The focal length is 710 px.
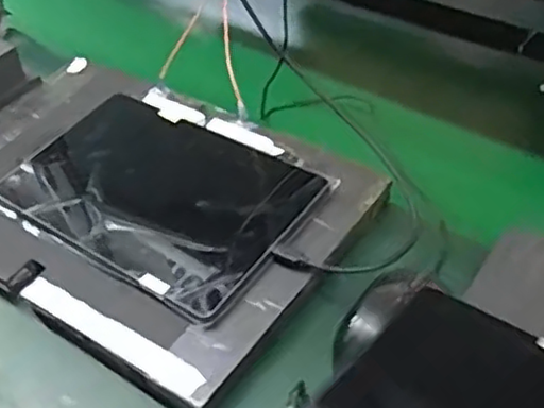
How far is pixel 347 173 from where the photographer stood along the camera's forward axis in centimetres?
62.1

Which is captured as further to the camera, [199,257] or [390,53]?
[390,53]

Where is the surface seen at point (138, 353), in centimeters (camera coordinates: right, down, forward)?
(-9.6, 10.8, 51.0)

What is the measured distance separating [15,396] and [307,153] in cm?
31.6

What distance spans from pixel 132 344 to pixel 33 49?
0.473 m

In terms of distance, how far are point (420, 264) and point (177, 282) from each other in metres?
0.189

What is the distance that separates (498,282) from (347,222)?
0.402 feet

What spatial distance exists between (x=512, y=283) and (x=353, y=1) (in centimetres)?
50.9

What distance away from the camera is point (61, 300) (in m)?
0.550

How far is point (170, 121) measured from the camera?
2.193ft

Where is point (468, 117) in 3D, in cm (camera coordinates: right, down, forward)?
(23.7, -10.5, 87.6)

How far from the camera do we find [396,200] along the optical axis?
2.064ft

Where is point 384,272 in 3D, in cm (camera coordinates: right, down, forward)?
(8.5, 5.2, 54.9)

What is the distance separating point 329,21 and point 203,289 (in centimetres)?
51.9

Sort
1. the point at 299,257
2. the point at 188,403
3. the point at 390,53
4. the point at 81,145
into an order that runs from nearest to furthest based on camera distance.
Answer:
1. the point at 188,403
2. the point at 299,257
3. the point at 81,145
4. the point at 390,53

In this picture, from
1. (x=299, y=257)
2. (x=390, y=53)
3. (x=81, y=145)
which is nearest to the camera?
(x=299, y=257)

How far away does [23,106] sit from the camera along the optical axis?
717mm

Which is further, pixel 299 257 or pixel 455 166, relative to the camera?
pixel 455 166

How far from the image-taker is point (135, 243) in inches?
22.25

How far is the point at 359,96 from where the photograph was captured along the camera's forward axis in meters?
0.718

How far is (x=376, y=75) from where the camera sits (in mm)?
922

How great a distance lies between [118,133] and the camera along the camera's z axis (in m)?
0.666

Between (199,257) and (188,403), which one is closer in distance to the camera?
(188,403)
